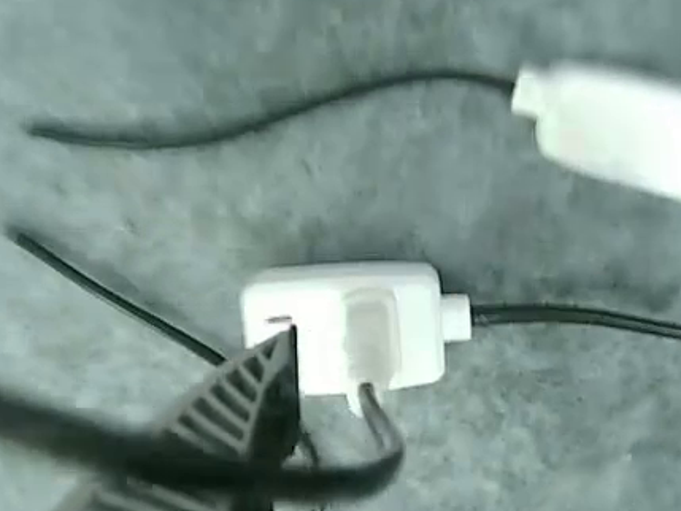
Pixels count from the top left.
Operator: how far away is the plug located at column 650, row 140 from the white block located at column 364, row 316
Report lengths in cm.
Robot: 7.5
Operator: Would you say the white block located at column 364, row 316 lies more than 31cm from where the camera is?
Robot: no
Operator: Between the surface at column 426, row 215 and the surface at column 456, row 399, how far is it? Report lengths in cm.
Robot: 5.3
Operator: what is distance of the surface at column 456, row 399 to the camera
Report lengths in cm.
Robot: 20.0
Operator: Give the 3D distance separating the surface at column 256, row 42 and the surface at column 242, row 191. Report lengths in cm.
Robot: 4.0
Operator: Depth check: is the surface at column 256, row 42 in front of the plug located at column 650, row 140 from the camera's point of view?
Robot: no
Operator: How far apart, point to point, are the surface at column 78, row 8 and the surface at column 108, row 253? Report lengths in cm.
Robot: 6.7
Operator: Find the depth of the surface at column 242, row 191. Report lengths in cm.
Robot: 19.7
